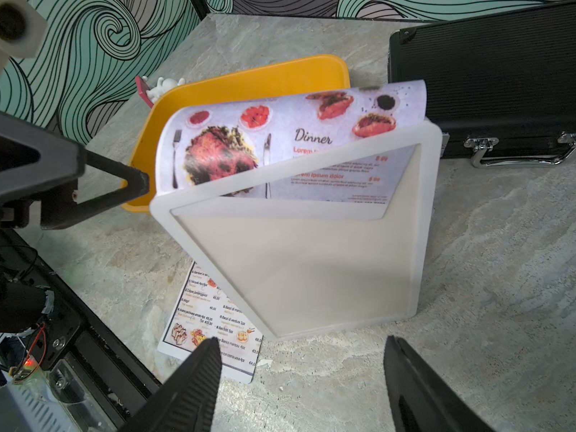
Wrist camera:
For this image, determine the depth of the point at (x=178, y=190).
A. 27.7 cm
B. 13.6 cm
B
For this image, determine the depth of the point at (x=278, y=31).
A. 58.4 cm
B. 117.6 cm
A
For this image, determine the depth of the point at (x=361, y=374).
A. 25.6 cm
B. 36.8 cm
A
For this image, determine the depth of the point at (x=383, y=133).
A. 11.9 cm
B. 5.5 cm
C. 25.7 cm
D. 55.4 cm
A
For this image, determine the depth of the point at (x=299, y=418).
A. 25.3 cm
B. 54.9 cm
A
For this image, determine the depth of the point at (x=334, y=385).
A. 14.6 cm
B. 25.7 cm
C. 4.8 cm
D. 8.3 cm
B
